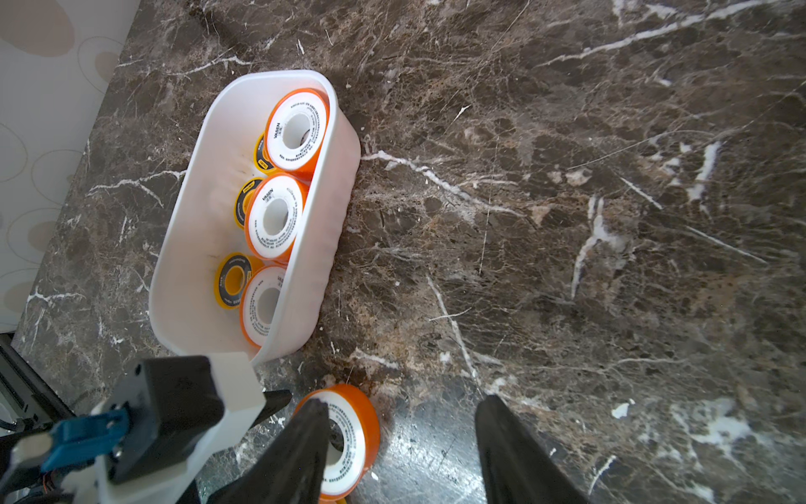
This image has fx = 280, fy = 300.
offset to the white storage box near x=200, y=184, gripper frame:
8.1 in to the left, 0.6 in up, 8.6 in forward.
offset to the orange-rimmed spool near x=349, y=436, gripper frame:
1.6 in to the left, 4.9 in down, 2.7 in forward.
